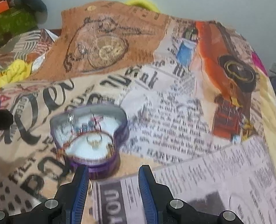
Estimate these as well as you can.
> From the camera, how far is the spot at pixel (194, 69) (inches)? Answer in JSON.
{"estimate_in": 19.0}
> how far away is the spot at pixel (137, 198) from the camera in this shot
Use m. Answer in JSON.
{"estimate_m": 0.177}
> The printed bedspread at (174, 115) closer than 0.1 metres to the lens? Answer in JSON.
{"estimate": false}
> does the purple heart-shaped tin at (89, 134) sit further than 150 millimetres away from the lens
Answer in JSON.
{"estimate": true}
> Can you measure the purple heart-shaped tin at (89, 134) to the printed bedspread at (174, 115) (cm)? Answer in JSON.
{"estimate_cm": 12.9}
